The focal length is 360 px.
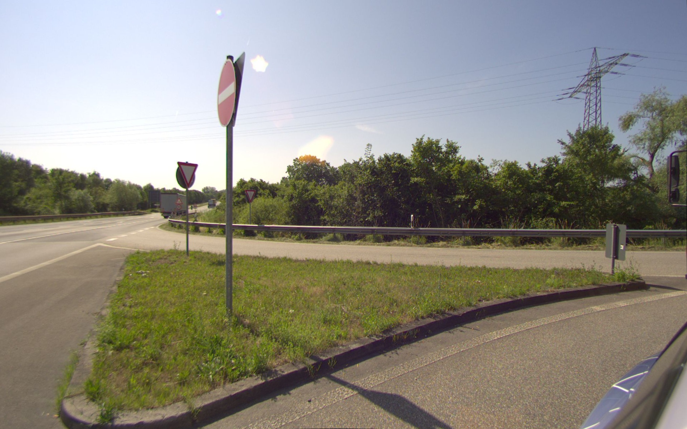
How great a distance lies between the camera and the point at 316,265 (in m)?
8.93

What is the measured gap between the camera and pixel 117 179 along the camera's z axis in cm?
7559

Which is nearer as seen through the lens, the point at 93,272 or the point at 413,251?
the point at 93,272

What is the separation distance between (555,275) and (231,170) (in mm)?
6162

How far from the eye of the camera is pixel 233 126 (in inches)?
171

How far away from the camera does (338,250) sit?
43.9 ft

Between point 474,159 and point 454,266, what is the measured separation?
14.2 metres

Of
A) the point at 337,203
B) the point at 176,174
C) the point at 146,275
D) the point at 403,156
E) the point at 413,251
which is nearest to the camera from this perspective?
the point at 146,275

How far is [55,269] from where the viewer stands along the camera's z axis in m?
8.76

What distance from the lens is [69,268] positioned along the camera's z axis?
8.92m

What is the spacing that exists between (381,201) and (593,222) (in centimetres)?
1741

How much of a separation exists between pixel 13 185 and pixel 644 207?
79.4 metres

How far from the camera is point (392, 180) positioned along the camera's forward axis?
926 inches

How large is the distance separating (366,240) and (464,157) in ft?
37.6

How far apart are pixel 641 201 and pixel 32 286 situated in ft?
107

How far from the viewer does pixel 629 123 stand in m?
34.1

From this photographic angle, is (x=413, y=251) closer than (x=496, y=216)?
Yes

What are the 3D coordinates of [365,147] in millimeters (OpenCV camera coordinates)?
(1633, -3724, 21832)

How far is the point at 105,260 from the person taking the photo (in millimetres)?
10465

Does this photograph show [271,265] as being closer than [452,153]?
Yes

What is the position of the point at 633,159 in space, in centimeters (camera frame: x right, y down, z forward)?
(2390, -398, 2877)

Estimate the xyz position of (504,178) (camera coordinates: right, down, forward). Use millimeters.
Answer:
(10120, -1848, 21693)

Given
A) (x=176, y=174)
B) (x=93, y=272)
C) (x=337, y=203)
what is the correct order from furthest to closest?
(x=337, y=203) → (x=176, y=174) → (x=93, y=272)
